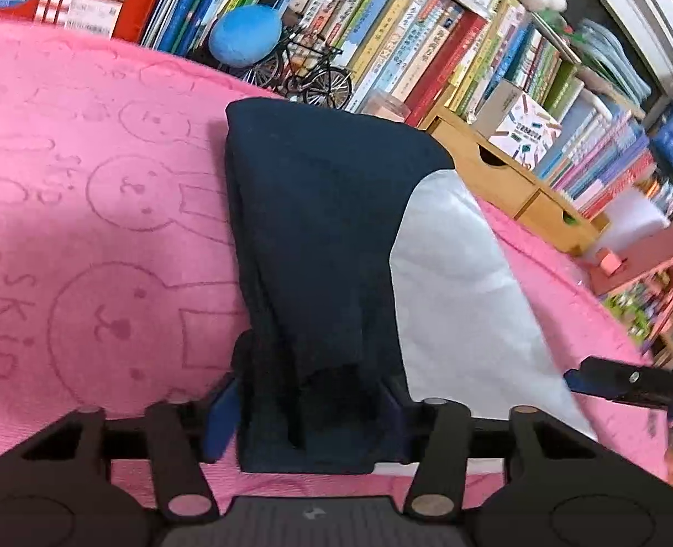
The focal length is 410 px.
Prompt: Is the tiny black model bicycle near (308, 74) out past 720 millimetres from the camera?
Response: no

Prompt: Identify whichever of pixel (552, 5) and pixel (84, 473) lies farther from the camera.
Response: My answer is pixel (552, 5).

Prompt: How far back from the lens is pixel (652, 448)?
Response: 388 millimetres, roughly.

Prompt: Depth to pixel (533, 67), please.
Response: The camera is 541 millimetres from pixel (533, 67).

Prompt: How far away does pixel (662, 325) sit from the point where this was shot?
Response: Estimated at 599 millimetres.

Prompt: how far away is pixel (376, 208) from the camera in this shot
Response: Approximately 239 millimetres.

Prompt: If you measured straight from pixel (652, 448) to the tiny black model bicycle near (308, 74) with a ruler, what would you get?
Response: 649 millimetres or so.

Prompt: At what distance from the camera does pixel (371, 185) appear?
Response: Roughly 249 millimetres.

